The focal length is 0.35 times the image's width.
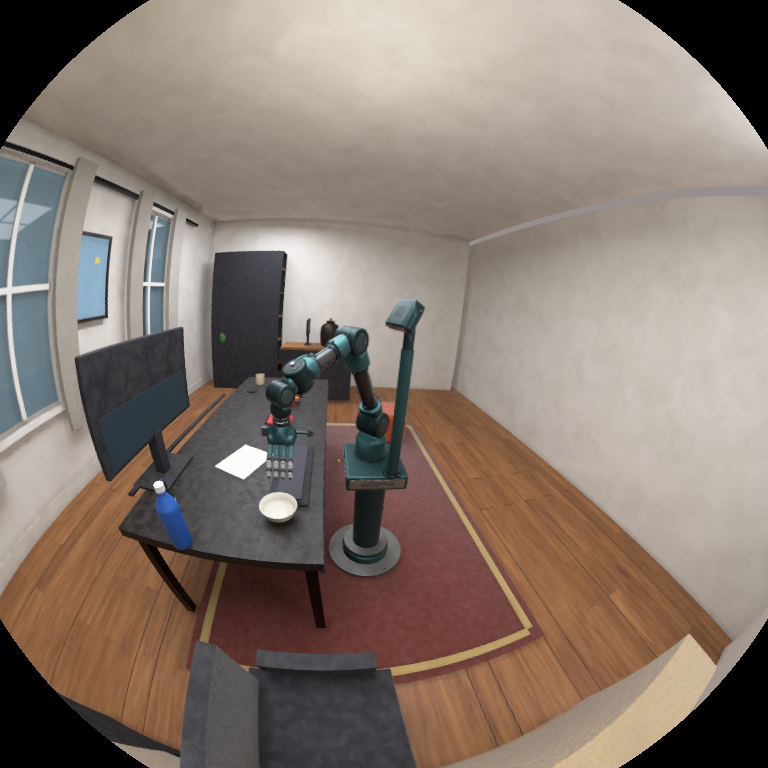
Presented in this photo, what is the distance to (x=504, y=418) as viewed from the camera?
3848mm

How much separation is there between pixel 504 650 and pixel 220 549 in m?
1.47

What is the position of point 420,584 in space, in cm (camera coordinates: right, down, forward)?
(22.3, 122.2, 133.1)

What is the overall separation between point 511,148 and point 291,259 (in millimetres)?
3860

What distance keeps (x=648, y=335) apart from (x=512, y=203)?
2.13m

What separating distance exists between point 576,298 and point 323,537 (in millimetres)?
3260

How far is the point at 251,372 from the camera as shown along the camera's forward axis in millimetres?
4257

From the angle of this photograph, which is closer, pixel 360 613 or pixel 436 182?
pixel 360 613

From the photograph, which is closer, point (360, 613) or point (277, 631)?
point (277, 631)

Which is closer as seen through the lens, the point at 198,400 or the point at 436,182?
the point at 436,182

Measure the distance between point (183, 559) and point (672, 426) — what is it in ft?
12.29

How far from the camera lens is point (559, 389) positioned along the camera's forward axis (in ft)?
9.04

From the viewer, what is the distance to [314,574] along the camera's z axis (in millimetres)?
817

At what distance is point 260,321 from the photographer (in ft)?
13.27

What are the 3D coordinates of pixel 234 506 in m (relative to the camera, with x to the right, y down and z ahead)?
(-0.612, 0.501, 0.916)

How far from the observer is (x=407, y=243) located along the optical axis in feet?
14.71

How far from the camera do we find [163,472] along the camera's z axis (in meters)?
0.95

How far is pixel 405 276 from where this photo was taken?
466.7 centimetres

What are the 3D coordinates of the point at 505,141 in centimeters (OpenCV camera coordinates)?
(94.7, -189.1, 135.9)

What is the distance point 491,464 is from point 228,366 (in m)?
4.29

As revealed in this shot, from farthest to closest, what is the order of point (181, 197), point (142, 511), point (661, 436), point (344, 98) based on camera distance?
point (181, 197), point (661, 436), point (344, 98), point (142, 511)

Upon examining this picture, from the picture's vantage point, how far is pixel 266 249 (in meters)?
4.08

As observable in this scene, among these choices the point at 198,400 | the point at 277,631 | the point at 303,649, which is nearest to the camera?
the point at 303,649
